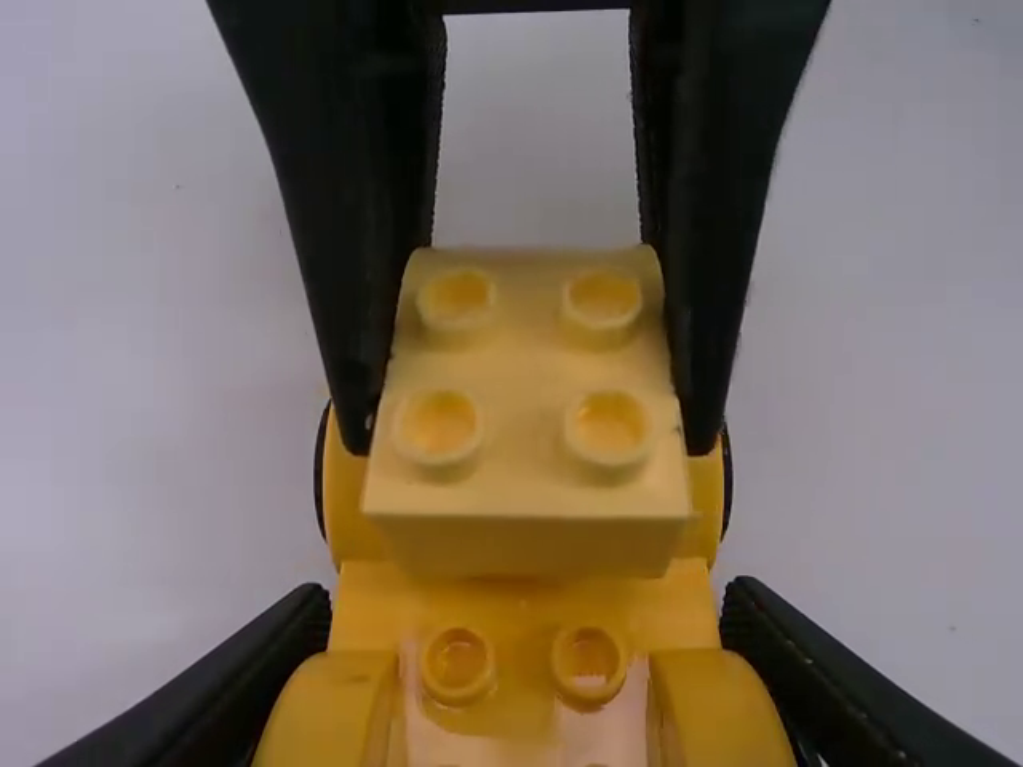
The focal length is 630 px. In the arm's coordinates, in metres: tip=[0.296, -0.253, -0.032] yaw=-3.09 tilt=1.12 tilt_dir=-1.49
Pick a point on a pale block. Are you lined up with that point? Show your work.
Pale block: pixel (520, 416)
Spot straight below the gripper: (528, 615)
Error right in the picture ≈ 0.002 m
Error up in the picture ≈ 0.010 m
Picture right, in the arm's axes = (cos(yaw), sin(yaw)) = (cos(-3.09), sin(-3.09)) = (-0.999, -0.052)
Picture up, in the arm's axes = (-sin(yaw), cos(yaw)) = (0.052, -0.999)
Move = error right · picture right + error up · picture up = 0.002 · (-0.999, -0.052) + 0.010 · (0.052, -0.999) = (-0.001, -0.010) m
Goal = tip + move = (0.296, -0.253) + (-0.001, -0.010) = (0.295, -0.263) m
Distance to move = √((-0.001)² + (-0.010)²) = 0.010 m
Lined up (within 0.02 m)? 0.010 < 0.02, so yes
